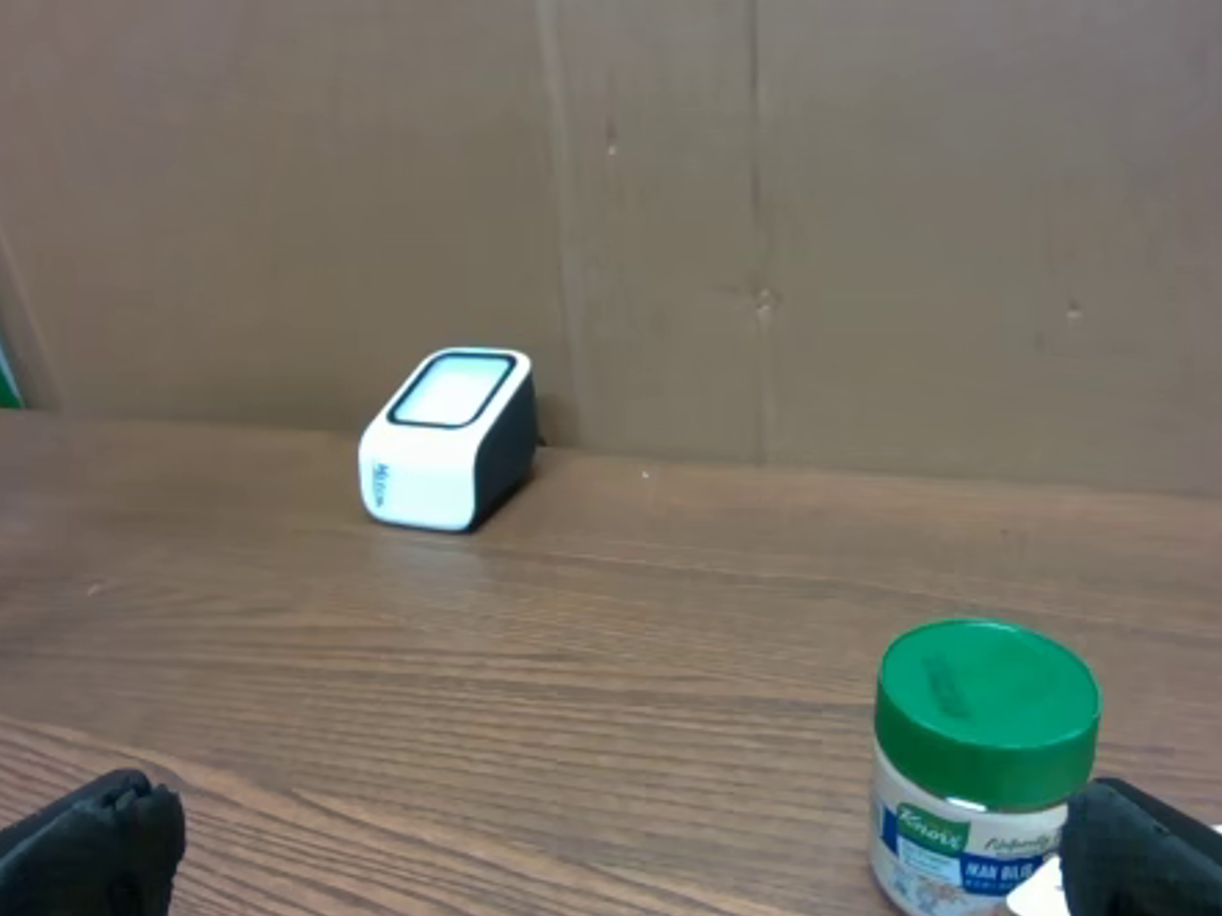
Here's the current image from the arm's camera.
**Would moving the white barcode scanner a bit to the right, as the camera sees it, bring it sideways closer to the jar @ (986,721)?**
yes

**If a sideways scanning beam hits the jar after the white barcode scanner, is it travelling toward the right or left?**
right

